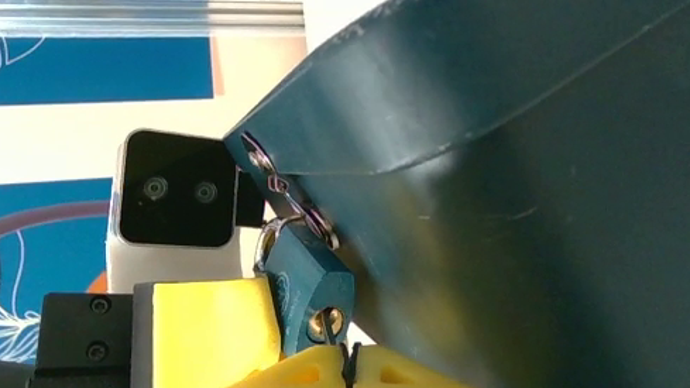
1. Sideways move to line up with the padlock at x=303, y=281, please. Answer in mm. A rough figure will do. Count right as positive.
-10
2. Am I supposed to move up or down in my camera frame to point at the dark-blue box at x=562, y=191?
up
3. where's the key at x=349, y=364 from the tool tip, lateral vertical and depth
Answer in mm. A rough figure will do. Use signs: + is right and down and forward.
-1, -10, -7
4. How far forward is the padlock at x=303, y=281, measured from the fingertips along where the gripper points in mm? A rough figure will do.
24
5. is the dark-blue box at x=562, y=191 left of the jaws
(Y/N)
N
